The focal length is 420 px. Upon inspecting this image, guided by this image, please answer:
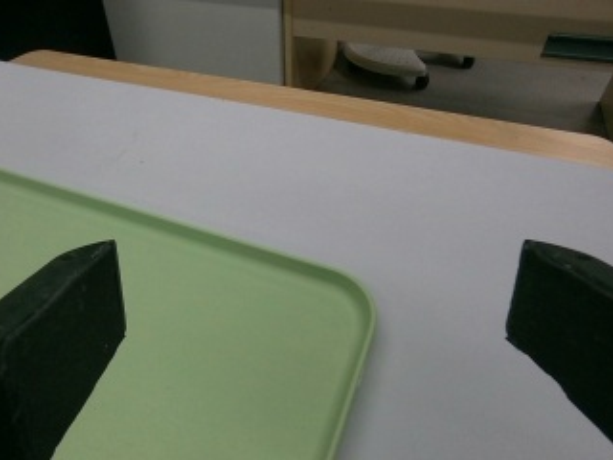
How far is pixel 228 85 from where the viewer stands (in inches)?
20.35

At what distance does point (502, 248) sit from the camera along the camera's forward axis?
289 mm

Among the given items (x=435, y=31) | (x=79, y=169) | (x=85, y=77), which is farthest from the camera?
(x=435, y=31)

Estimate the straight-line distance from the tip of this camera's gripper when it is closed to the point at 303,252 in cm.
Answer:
17.0

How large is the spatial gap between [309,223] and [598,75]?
2027 mm

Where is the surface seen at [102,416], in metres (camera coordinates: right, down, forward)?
(-0.100, 0.092, 0.197)

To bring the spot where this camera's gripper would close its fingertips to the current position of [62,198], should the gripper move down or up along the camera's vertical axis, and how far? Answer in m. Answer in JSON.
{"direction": "up", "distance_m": 0.031}

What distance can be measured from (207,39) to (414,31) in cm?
72.7

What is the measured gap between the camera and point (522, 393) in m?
0.21

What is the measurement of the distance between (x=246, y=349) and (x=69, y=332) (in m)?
0.17

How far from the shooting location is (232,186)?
1.099 feet

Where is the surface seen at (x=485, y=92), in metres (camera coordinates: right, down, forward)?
(0.706, -0.544, 1.698)

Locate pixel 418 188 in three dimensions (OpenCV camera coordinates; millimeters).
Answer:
(87, -32, 334)

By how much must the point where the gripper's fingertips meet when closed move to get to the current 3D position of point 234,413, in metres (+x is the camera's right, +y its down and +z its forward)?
(-0.036, 0.083, 0.088)

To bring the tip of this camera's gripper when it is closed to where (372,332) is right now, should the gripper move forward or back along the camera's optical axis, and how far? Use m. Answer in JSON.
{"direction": "forward", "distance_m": 0.111}

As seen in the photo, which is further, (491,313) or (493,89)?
(493,89)

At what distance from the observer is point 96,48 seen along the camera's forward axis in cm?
134.9

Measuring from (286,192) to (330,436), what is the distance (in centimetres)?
18.7

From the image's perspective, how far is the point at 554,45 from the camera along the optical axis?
3.831 ft

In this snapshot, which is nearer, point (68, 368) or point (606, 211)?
point (68, 368)

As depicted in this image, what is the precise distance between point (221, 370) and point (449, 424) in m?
0.12

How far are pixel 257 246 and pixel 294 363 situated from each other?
8.2 cm

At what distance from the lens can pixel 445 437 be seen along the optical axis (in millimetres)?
197

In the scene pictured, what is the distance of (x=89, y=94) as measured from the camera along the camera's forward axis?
456 millimetres

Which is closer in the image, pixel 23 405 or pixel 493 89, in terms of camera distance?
pixel 23 405

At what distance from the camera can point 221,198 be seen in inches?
12.76

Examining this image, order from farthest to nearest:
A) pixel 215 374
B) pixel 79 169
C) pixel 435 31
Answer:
1. pixel 435 31
2. pixel 79 169
3. pixel 215 374
